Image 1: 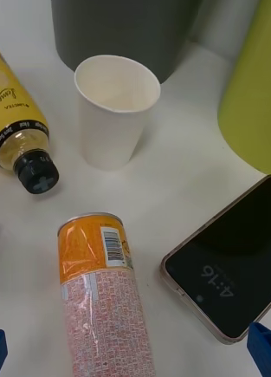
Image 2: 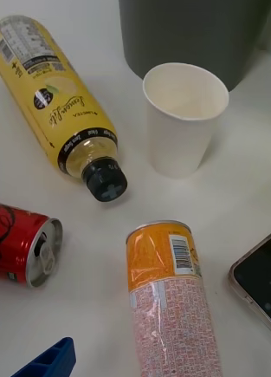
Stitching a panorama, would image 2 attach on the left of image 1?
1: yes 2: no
1
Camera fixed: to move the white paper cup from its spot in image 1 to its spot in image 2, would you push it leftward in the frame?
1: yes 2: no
2
